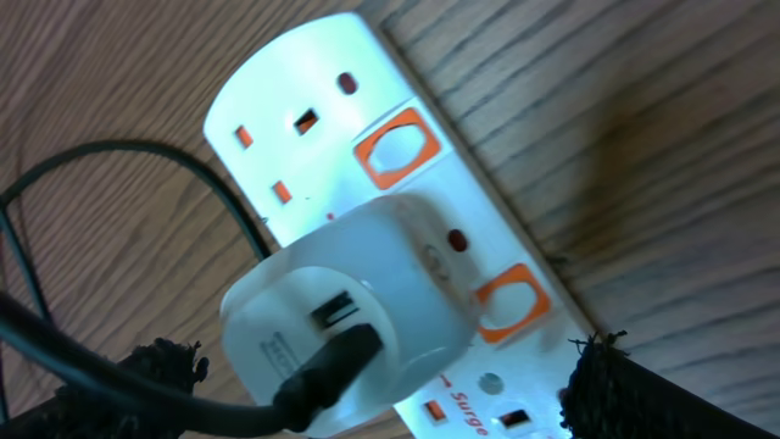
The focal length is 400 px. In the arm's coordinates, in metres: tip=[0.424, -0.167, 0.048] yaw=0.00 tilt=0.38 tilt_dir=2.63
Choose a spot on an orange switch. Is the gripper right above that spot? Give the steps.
Orange switch: pixel (396, 154)
Where the gripper would land: (385, 363)
Offset right in the image ~ -0.007 m (measured in the arm's xy plane; from this camera angle, the point appears right of the landing spot)
Offset up in the image ~ 0.047 m
Image right, in the arm's axes = (cos(yaw), sin(yaw)) = (cos(0.00), sin(0.00)) = (1.000, 0.000)
Image up, in the arm's axes = (-sin(yaw), cos(yaw)) = (0.000, 1.000)
Move = offset right * image right + offset up * image up = -0.007 * (1.000, 0.000) + 0.047 * (0.000, 1.000) = (-0.007, 0.047) m
New position = tip + move = (0.424, -0.167) + (-0.007, 0.047) = (0.417, -0.120) m
Length of the move = sqrt((-0.007)**2 + 0.047**2) = 0.048 m
Lined up (within 0.02 m)? 0.048 >= 0.02, so no
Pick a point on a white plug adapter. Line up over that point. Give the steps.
White plug adapter: pixel (367, 299)
Where the gripper would land: (385, 363)
Offset right in the image ~ -0.002 m
Offset up in the image ~ 0.019 m
Image right, in the arm's axes = (cos(yaw), sin(yaw)) = (cos(0.00), sin(0.00)) = (1.000, 0.000)
Image up, in the arm's axes = (-sin(yaw), cos(yaw)) = (0.000, 1.000)
Move = offset right * image right + offset up * image up = -0.002 * (1.000, 0.000) + 0.019 * (0.000, 1.000) = (-0.002, 0.019) m
New position = tip + move = (0.424, -0.167) + (-0.002, 0.019) = (0.422, -0.148) m
Length of the move = sqrt((-0.002)**2 + 0.019**2) = 0.019 m
Lined up before the move (within 0.02 m)? 0.019 < 0.02, so yes
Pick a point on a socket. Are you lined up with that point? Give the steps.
Socket: pixel (304, 84)
Where the gripper would land: (385, 363)
Offset right in the image ~ -0.036 m
Offset up in the image ~ 0.067 m
Image right, in the arm's axes = (cos(yaw), sin(yaw)) = (cos(0.00), sin(0.00)) = (1.000, 0.000)
Image up, in the arm's axes = (-sin(yaw), cos(yaw)) = (0.000, 1.000)
Move = offset right * image right + offset up * image up = -0.036 * (1.000, 0.000) + 0.067 * (0.000, 1.000) = (-0.036, 0.067) m
New position = tip + move = (0.424, -0.167) + (-0.036, 0.067) = (0.388, -0.100) m
Length of the move = sqrt((-0.036)**2 + 0.067**2) = 0.076 m
Lined up (within 0.02 m)? 0.076 >= 0.02, so no
